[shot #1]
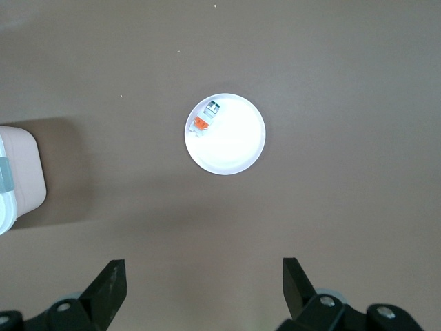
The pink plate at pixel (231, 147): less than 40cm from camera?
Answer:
Nope.
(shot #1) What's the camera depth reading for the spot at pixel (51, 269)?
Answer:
67.5cm.
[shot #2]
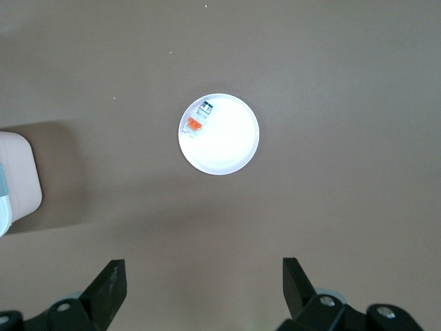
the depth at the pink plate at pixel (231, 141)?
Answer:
62.5cm.
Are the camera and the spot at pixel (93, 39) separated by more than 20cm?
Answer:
Yep.
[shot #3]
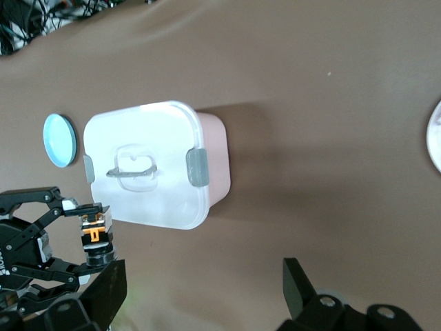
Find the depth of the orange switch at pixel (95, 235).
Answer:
35.0cm.
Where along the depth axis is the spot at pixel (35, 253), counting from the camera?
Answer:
33.9cm.
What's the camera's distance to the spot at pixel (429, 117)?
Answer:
40.6cm.
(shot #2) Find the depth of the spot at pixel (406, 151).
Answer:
62.3cm.
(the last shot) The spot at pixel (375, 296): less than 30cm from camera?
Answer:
Nope.
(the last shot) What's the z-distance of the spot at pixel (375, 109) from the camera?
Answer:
44.1cm.
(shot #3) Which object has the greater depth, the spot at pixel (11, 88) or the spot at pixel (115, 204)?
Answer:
The spot at pixel (11, 88).
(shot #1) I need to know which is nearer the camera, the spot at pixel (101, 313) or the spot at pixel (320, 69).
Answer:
The spot at pixel (101, 313).
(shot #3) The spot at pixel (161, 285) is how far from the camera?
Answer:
79.4cm.
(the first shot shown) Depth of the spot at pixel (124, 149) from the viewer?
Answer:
63.5cm.
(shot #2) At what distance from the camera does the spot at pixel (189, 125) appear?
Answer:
60.0cm.
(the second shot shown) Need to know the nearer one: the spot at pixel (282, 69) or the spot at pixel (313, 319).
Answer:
The spot at pixel (313, 319).
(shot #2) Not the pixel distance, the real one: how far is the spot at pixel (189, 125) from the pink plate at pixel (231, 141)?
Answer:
10.5cm.
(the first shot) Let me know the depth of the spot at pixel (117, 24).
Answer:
60.1cm.
